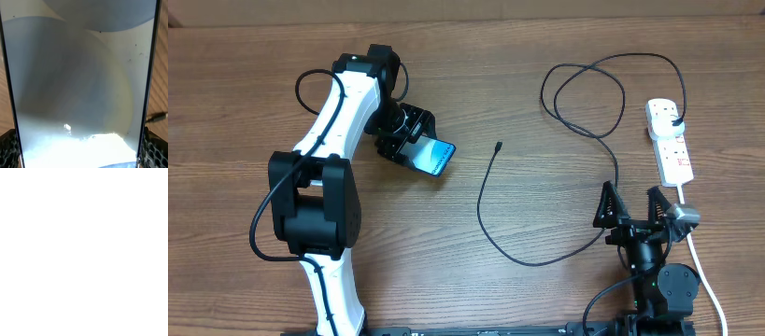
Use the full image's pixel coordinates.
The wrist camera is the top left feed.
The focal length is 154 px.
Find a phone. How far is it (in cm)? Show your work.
Position in the image: (78, 78)
Endpoints: (8, 83), (149, 83)
Size in the image = 149 - 8 = 141 px
Actual size ≈ 7.3 cm
Depth = focal length × actual size / size in the image = 154 × 7.3 / 141 = 8.0 cm
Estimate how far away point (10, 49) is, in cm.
7.3
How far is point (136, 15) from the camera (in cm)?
6.8
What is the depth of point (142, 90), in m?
0.080
